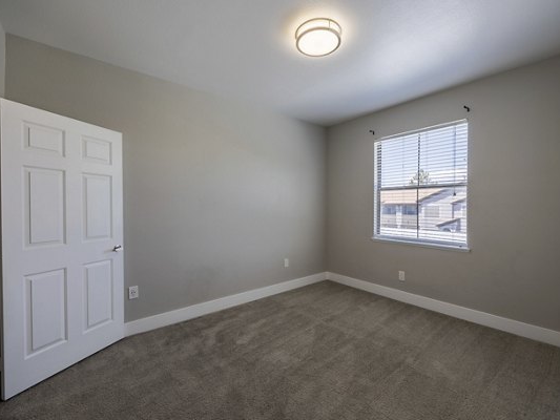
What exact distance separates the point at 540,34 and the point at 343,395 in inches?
122

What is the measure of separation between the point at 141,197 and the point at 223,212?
93cm

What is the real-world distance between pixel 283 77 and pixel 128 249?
235cm

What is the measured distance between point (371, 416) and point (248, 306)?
6.49 ft

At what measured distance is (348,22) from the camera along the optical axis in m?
1.88

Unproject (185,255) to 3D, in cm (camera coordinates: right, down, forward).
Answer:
(-107, 52, 294)

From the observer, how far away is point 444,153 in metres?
3.03

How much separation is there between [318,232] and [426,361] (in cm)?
247

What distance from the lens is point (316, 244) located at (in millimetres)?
4317

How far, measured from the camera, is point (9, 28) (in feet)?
6.53

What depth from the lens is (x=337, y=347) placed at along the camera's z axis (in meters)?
2.34

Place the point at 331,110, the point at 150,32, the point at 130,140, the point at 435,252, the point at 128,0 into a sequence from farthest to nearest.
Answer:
the point at 331,110, the point at 435,252, the point at 130,140, the point at 150,32, the point at 128,0

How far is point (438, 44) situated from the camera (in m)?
2.12

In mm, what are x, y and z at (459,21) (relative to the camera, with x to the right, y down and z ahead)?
(1309, -1374, 1855)

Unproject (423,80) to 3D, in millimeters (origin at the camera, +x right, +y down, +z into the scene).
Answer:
(1537, -1384, 2724)

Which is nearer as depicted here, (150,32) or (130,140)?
(150,32)

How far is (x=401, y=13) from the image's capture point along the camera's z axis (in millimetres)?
1789

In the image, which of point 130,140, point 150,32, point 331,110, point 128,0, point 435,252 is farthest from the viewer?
point 331,110

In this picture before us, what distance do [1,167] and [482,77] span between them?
4193 mm

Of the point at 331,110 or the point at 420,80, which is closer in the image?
the point at 420,80

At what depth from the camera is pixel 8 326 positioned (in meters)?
1.75

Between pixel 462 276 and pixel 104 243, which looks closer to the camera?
pixel 104 243

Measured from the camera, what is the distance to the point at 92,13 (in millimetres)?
1839
